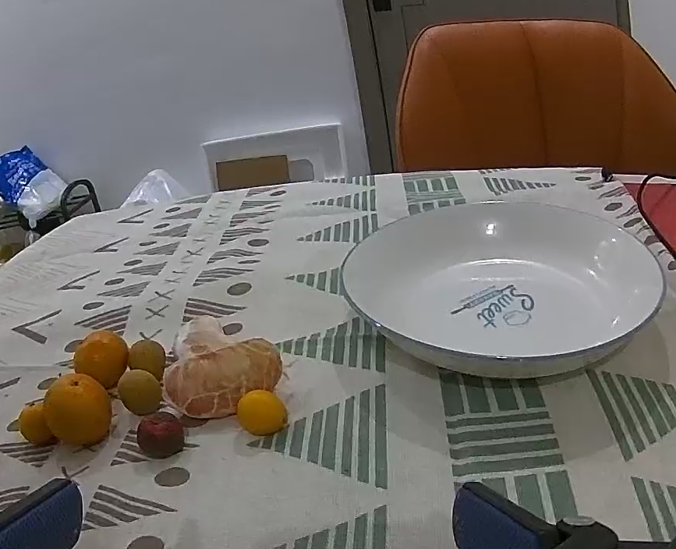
Query: The surface at (x=587, y=249) vs the surface at (x=56, y=508): is the first one nearer the camera?
Result: Nope.
Query: What is the Euclidean distance between the surface at (x=324, y=16) and the surface at (x=56, y=473)? Answer in cm.
Result: Approx. 167 cm.
Query: which one is more distant the surface at (x=654, y=98) or the surface at (x=360, y=124)
Result: The surface at (x=360, y=124).
Query: How much distance separates the camera from the surface at (x=324, y=16)? Answer in cm.
Result: Approx. 168 cm.
Query: Determine whether the surface at (x=56, y=473) is positioned at a distance of less than 48 cm from the camera.
Result: Yep.
Query: What's the depth to the surface at (x=256, y=359)? Answer in cm.
Result: Approx. 32 cm.
Query: I need the actual distance from the surface at (x=587, y=249) to the surface at (x=256, y=359), not the on-screen one. Answer in cm.
Result: Approx. 24 cm.
